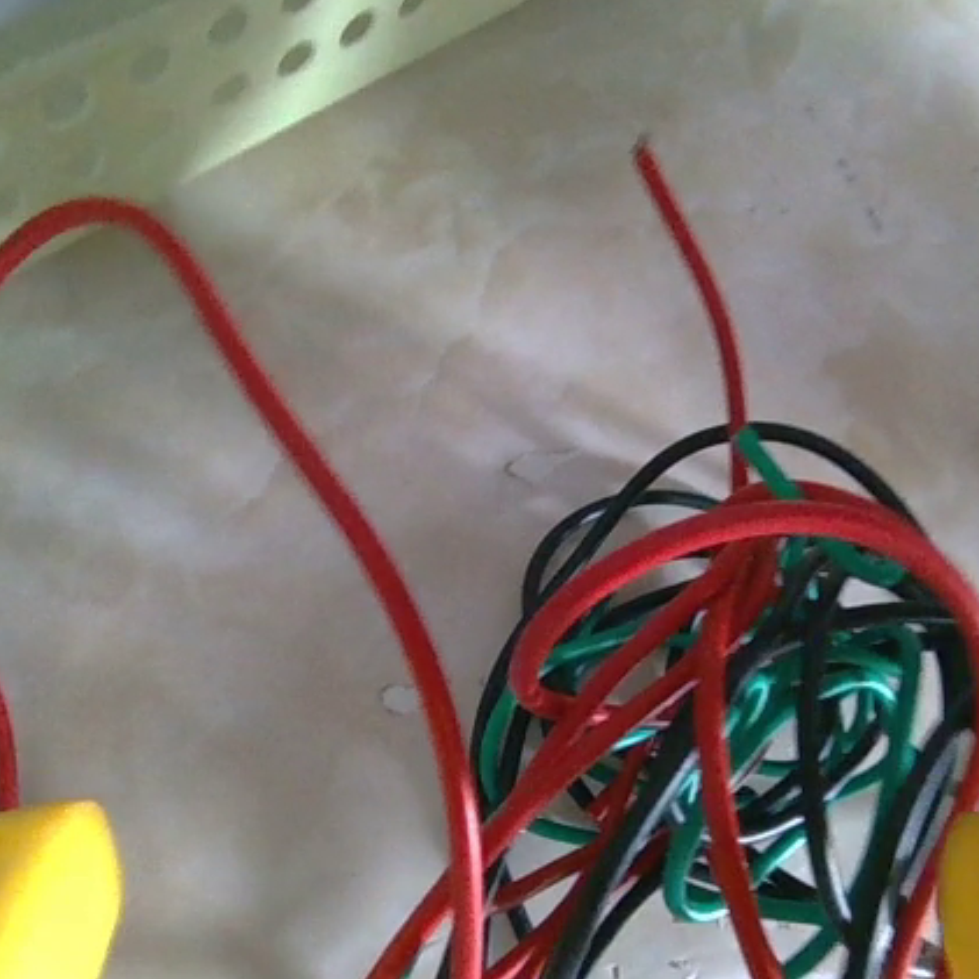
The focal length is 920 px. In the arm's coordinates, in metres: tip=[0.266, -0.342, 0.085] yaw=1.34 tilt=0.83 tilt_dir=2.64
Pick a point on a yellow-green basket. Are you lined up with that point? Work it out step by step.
Yellow-green basket: at (189, 84)
Spot straight below the gripper: (410, 848)
Offset right in the image ~ -0.049 m
Offset up in the image ~ 0.120 m
Image right, in the arm's axes = (cos(yaw), sin(yaw)) = (cos(1.34), sin(1.34)) = (0.229, 0.973)
Image up, in the arm's axes = (-sin(yaw), cos(yaw)) = (-0.973, 0.229)
Move = offset right * image right + offset up * image up = -0.049 * (0.229, 0.973) + 0.120 * (-0.973, 0.229) = (-0.128, -0.020) m
Target = tip + move = (0.266, -0.342) + (-0.128, -0.020) = (0.138, -0.362) m
Distance to move = sqrt((-0.128)**2 + (-0.020)**2) = 0.130 m
Lined up (within 0.02 m)? 0.130 >= 0.02, so no
